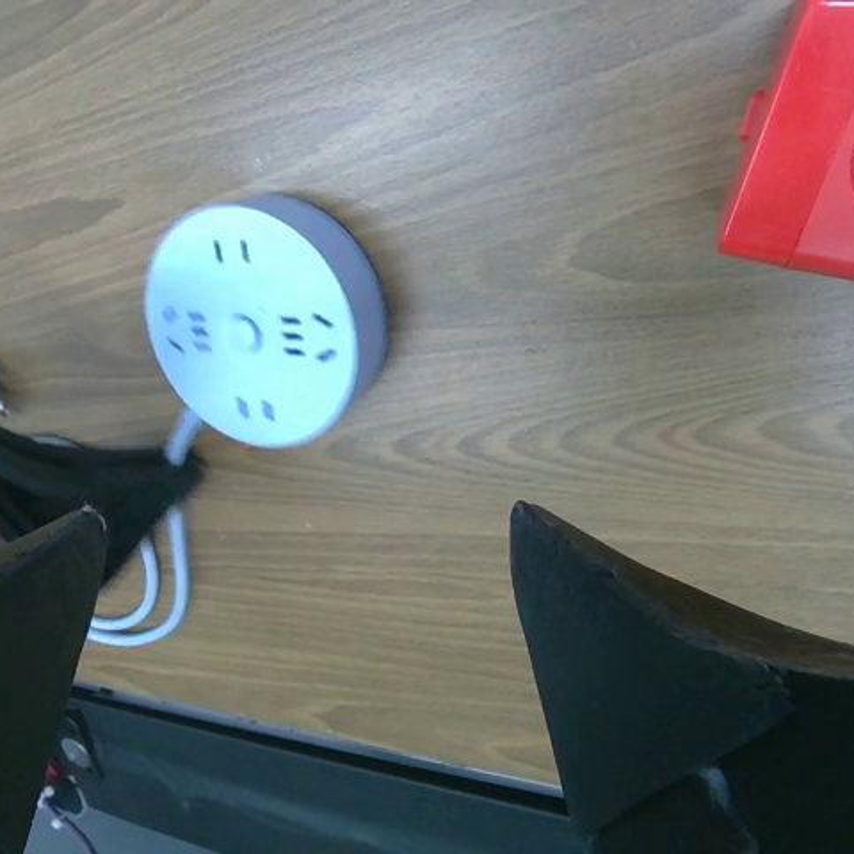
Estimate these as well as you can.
If the rule is 'grab the red block at x=824, y=161 unless it is farther from the camera than the round white socket at x=264, y=321', should the red block at x=824, y=161 be grabbed? Return JSON.
=> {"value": "yes"}
Imagine showing someone this image flipped left-to-right; which object would they see farther left, the round white socket at x=264, y=321 or the red block at x=824, y=161? Return JSON.
=> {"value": "the red block"}
Imagine showing someone this image flipped left-to-right; which object would they see farther right, the red block at x=824, y=161 or the round white socket at x=264, y=321? Return JSON.
=> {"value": "the round white socket"}
A shout from the camera bounces off each object. Which of the round white socket at x=264, y=321 or the red block at x=824, y=161 sends its echo back quicker? Return JSON.
=> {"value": "the red block"}
If the picture loses rows of pixels from its bottom, does the round white socket at x=264, y=321 outlast the red block at x=824, y=161? Return JSON.
=> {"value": "no"}
